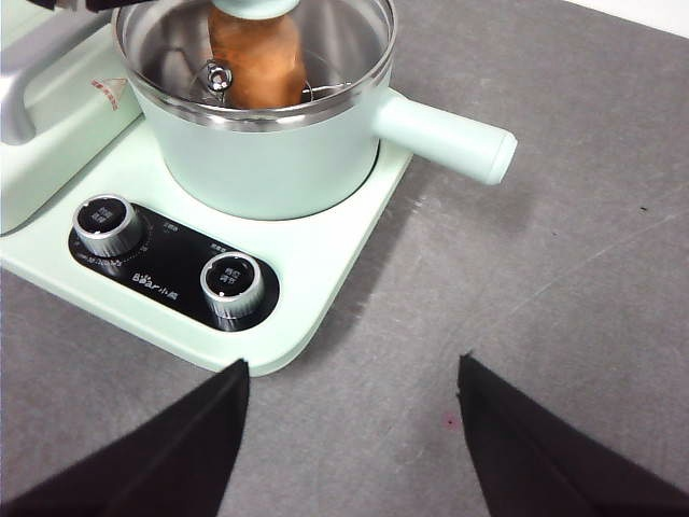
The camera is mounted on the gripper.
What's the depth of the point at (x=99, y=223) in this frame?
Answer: 28.1 centimeters
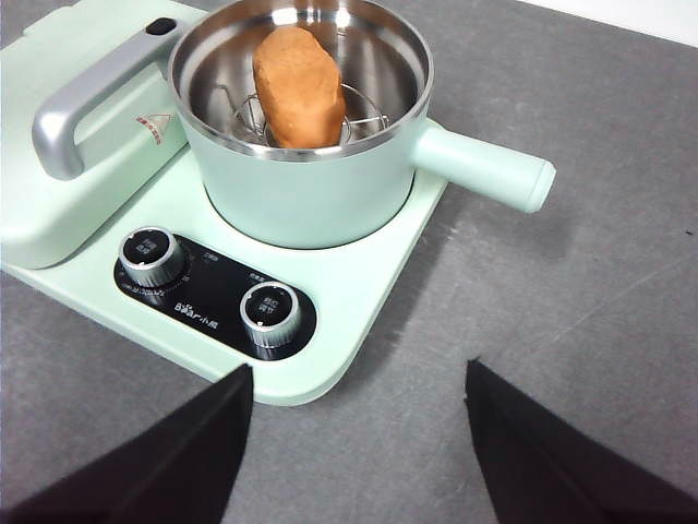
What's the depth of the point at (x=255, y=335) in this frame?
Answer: 27.5 centimeters
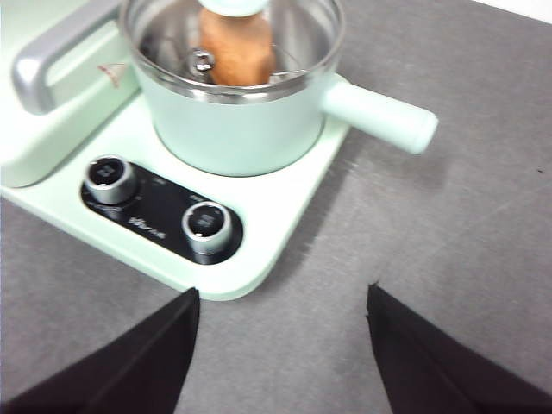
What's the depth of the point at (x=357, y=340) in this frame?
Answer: 31.0 centimeters
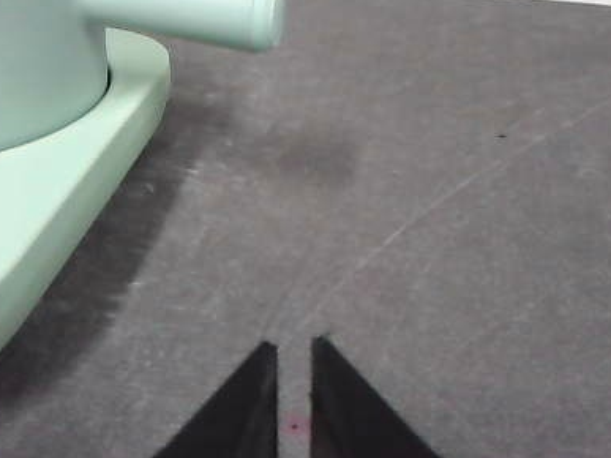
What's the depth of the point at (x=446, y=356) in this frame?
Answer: 29.3 centimeters
